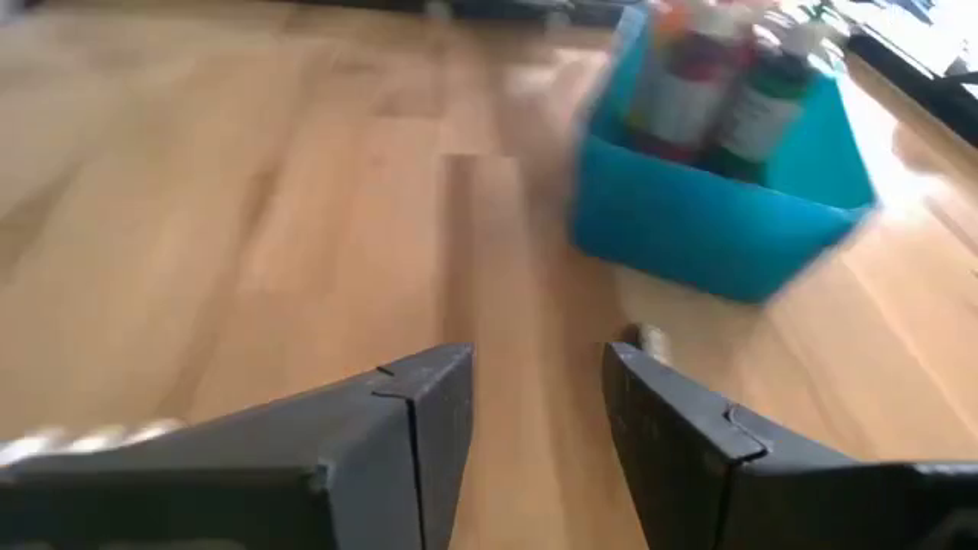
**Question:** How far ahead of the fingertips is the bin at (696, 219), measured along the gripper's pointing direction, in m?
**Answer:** approximately 0.121m

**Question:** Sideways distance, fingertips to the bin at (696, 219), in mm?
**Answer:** right by 78mm

